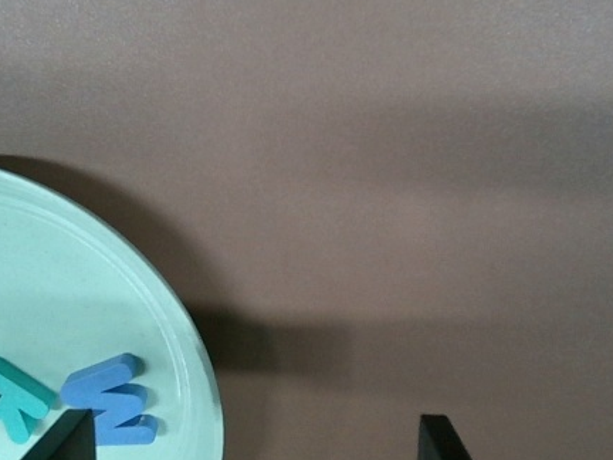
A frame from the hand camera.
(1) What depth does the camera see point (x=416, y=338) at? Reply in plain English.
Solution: The camera is 0.22 meters from point (x=416, y=338).
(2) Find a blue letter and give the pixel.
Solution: (x=111, y=401)
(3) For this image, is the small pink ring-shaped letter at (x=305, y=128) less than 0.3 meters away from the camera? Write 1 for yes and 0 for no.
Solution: This image doesn't seem to have a small pink ring-shaped letter in it.
